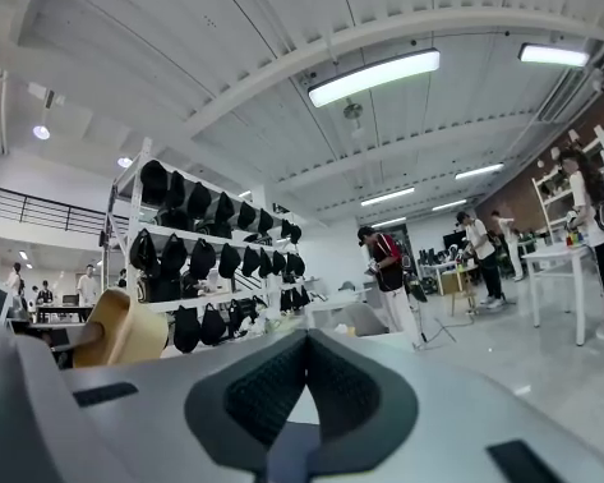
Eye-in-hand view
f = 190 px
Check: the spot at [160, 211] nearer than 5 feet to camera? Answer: yes
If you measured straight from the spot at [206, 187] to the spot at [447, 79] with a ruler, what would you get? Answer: approximately 9.1 feet
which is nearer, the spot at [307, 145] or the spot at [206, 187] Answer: the spot at [206, 187]
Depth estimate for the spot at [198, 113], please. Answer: approximately 5.4 feet
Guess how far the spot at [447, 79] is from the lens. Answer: approximately 4.8 feet
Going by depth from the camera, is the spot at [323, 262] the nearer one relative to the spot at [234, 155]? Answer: no
